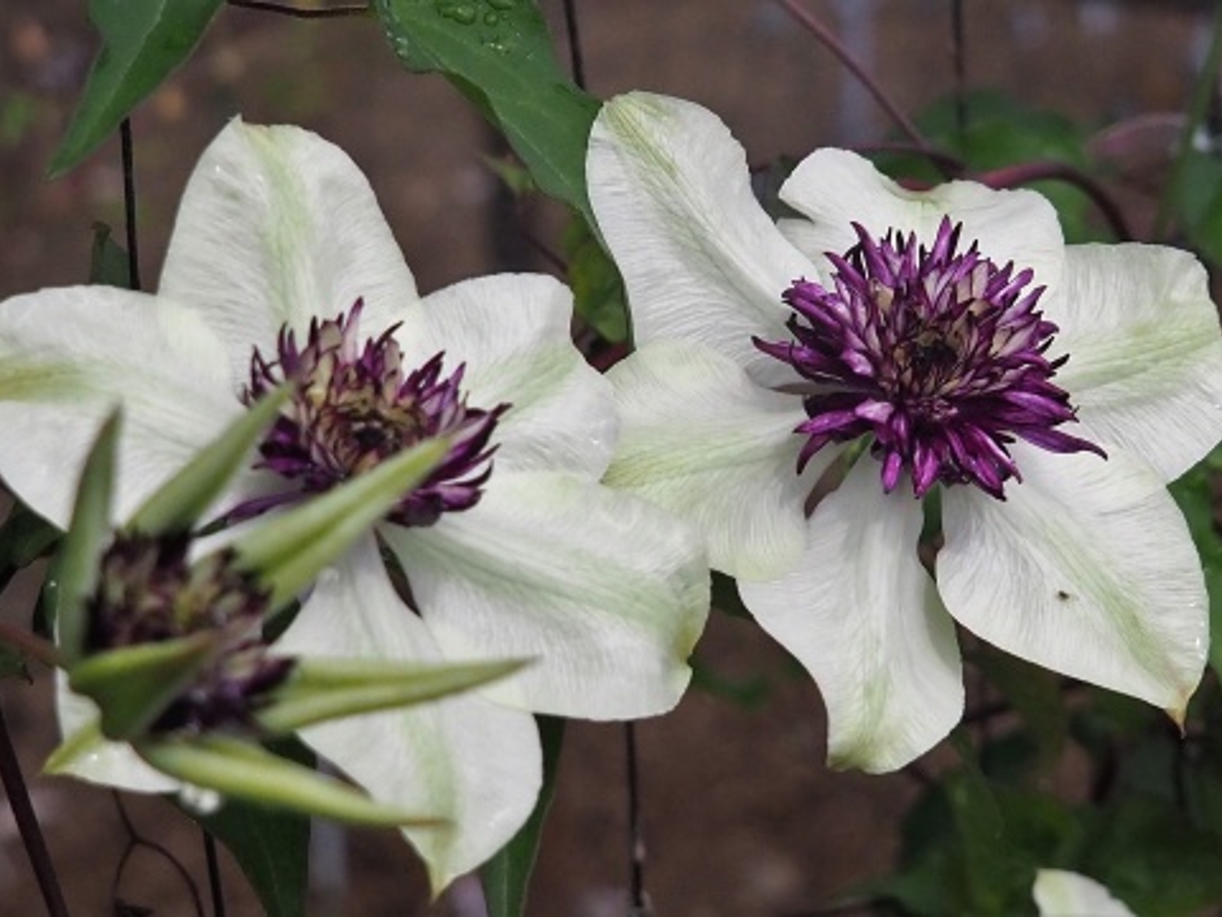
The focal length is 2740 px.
nearer the camera? the white petal at (421, 737) or the pointed green sepal at (268, 780) -> The pointed green sepal
What's the distance between the flower center dome at (925, 362) and the white flower with purple center at (352, 413)? -> 6.9 cm
Kindly provide the distance between the white petal at (421, 737) and the pointed green sepal at (268, 780). -> 5.1 cm
From where this photo was taken, how far away is the white flower with purple center at (352, 413)? -> 29.2 cm
How far is the flower center dome at (925, 362) from me, looking through this camera? -> 31.8 cm
